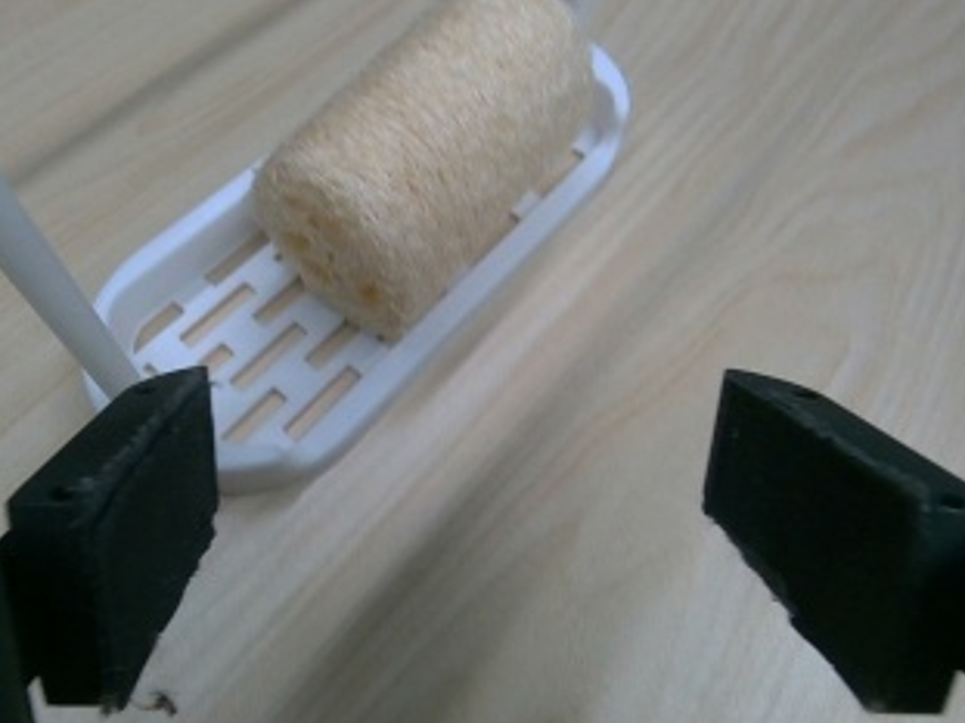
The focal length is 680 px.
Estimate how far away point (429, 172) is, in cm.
13.7
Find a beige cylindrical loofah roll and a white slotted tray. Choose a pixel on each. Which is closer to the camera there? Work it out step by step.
Beige cylindrical loofah roll: at (392, 187), depth ≈ 13.3 cm
White slotted tray: at (203, 302), depth ≈ 17.1 cm
Compare the depths: 13.3 < 17.1
Answer: beige cylindrical loofah roll
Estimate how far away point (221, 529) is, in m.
0.14
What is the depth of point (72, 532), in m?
0.06
